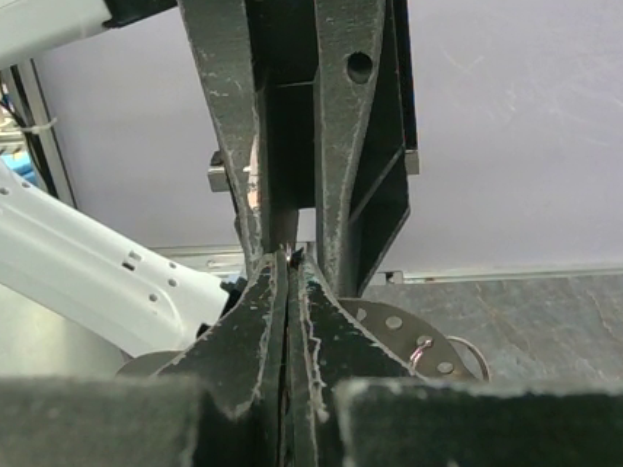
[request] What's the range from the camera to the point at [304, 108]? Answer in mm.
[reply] I'd say 199 millimeters.
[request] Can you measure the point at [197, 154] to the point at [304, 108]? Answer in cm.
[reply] It's about 50.8 centimeters.
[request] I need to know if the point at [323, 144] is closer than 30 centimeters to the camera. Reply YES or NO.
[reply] YES.
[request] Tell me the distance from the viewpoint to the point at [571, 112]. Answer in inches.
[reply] Maybe 25.5 inches.
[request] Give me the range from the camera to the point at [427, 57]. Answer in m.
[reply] Maybe 0.624 meters.
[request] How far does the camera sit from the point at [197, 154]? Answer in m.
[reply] Estimated at 0.690 meters.
